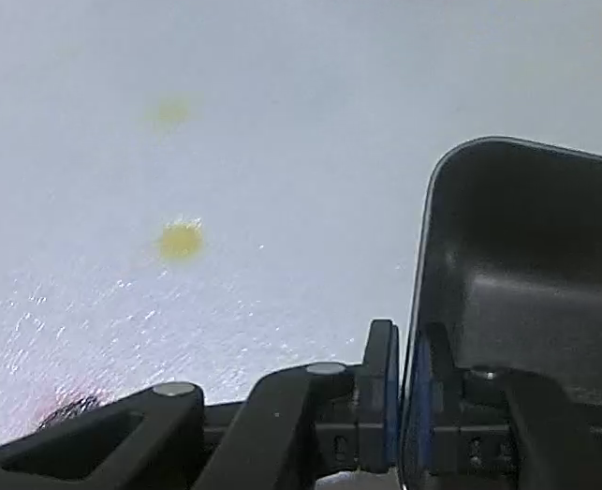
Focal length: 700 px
more distant: the spot at [240, 319] or the white table @ [40, 73]:
the white table @ [40, 73]
camera-to-spot at [160, 76] distance:
28.1 cm
the spot at [196, 259] camera depth:
24.9 cm
depth reading for the spot at [76, 63]:
28.6 cm
estimated depth of the spot at [318, 18]:
29.2 cm
the spot at [445, 231] depth value:
21.4 cm
the white table @ [40, 73] distance from the spot at [445, 231]:
18.7 cm
